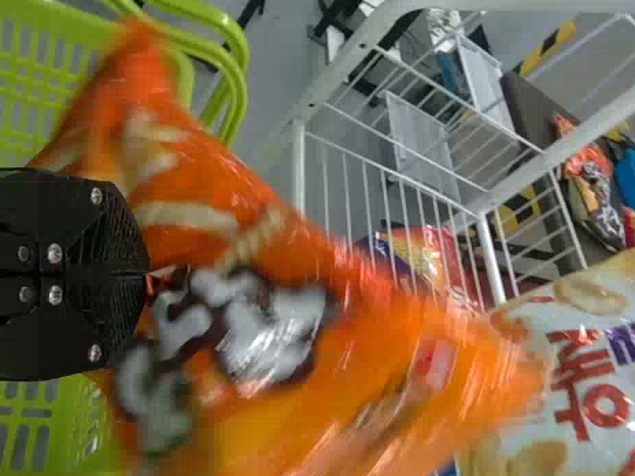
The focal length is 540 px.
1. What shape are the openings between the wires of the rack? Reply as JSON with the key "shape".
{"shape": "long rectangles"}
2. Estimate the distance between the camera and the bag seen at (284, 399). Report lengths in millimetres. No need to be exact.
165
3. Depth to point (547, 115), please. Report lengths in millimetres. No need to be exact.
1561
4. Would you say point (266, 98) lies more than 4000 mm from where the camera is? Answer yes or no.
No
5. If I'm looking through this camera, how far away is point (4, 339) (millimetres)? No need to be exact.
113
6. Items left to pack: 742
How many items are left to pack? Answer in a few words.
742 items
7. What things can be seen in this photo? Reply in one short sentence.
A black gripper, several snack bags, a plastic basket and a wire rack are in view.
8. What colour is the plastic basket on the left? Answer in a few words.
Lime green
